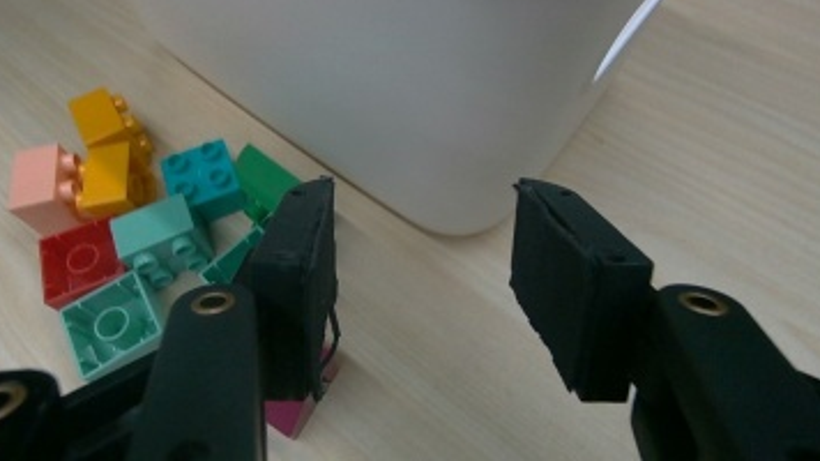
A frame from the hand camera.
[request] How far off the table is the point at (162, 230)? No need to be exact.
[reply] It's 3 centimetres up.
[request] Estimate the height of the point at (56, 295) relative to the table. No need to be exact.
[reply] Its height is 2 centimetres.
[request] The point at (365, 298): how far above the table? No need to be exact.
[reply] Its height is 0 centimetres.
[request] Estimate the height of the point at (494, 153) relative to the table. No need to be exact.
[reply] It's 8 centimetres up.
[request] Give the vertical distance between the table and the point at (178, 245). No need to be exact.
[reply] It's 3 centimetres up.
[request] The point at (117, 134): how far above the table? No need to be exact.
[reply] It's 3 centimetres up.
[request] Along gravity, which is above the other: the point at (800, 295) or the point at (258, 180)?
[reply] The point at (258, 180) is higher.
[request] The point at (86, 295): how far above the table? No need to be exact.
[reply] Its height is 2 centimetres.
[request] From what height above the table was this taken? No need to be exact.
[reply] The camera is at 21 centimetres.
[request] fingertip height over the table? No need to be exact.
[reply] I'd estimate 11 centimetres.
